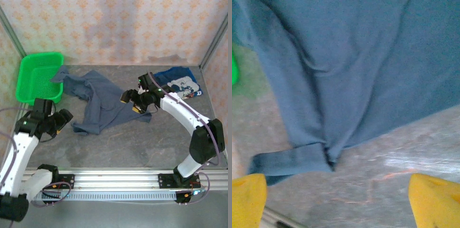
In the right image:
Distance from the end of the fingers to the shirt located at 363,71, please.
approx. 17.6 cm
